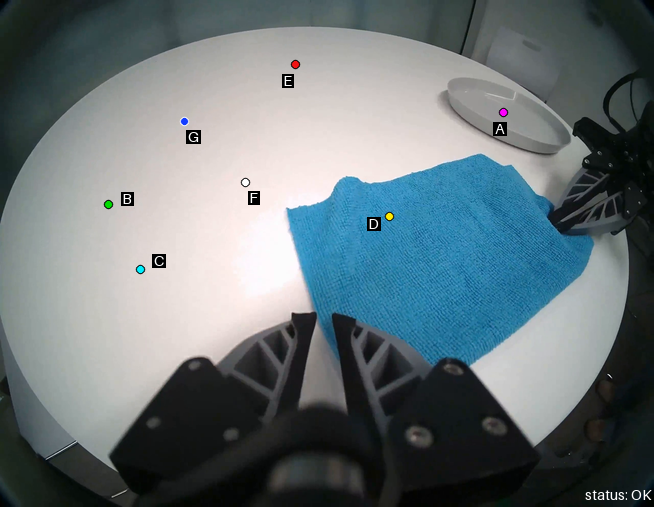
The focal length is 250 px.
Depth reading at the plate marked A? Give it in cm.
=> 31.6 cm
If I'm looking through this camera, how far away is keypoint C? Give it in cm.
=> 14.9 cm
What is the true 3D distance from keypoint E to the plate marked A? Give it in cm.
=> 33.3 cm
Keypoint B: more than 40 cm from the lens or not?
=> No
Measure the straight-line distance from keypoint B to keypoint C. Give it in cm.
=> 8.6 cm
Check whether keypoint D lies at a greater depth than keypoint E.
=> No
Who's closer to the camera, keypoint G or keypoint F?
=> Keypoint F
